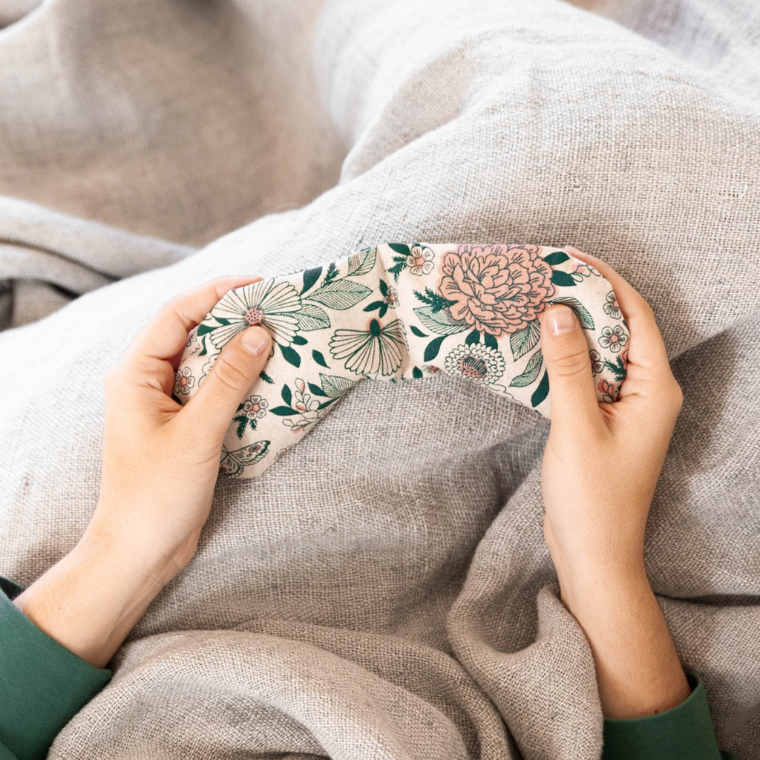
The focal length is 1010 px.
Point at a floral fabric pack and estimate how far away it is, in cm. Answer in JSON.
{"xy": [402, 334], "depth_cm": 47.2}
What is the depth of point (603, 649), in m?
0.469
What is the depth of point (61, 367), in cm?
51.2
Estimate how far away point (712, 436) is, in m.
0.488
